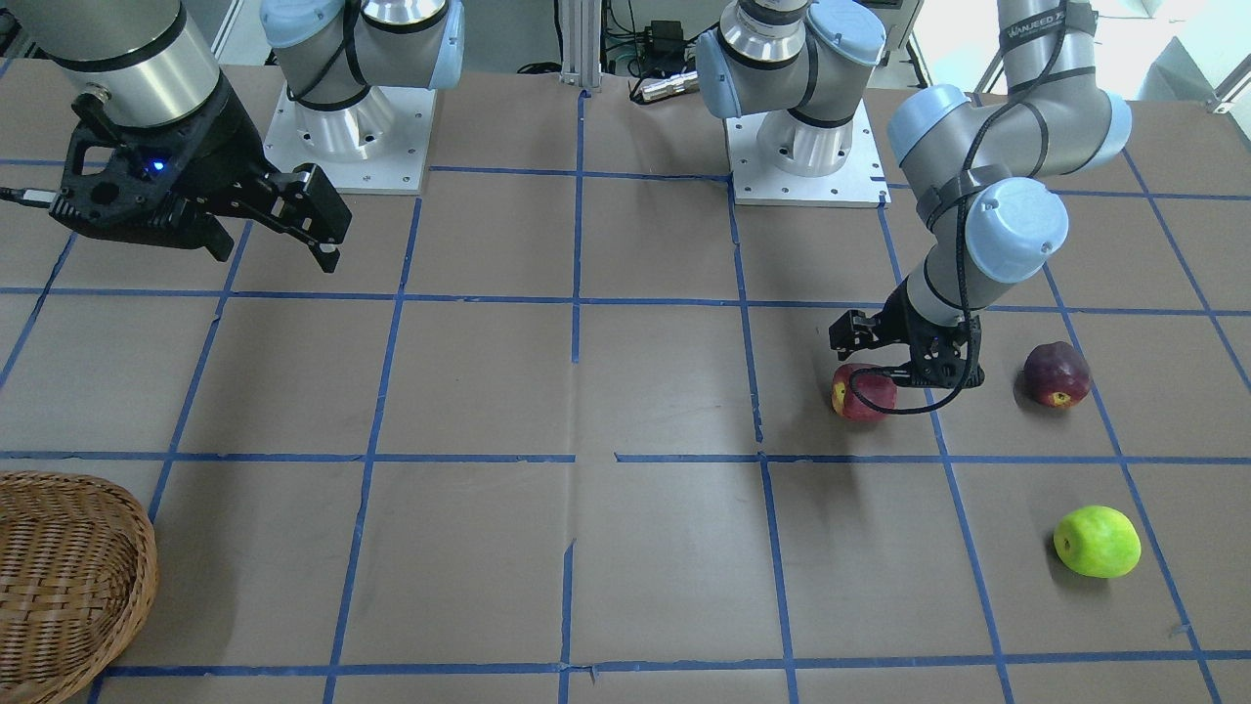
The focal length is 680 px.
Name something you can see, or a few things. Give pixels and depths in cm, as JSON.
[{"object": "dark red apple", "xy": [1056, 374], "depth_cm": 87.2}, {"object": "wicker basket", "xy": [78, 555], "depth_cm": 74.8}, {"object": "green apple", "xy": [1094, 542], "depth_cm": 76.2}, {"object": "aluminium frame post", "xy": [581, 20], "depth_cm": 108.9}]
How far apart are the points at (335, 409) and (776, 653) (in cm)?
60.9
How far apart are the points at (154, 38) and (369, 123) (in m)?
0.716
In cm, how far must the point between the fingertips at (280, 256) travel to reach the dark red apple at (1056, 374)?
89.8
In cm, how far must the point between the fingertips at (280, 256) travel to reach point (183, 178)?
13.6
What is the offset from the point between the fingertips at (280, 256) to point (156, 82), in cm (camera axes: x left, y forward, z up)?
-2.5, -18.5, 7.1
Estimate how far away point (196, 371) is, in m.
0.889
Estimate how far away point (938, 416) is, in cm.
90.3
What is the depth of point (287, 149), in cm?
107.2
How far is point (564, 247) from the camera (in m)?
1.018
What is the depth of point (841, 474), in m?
0.862
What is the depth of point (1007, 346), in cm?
96.1
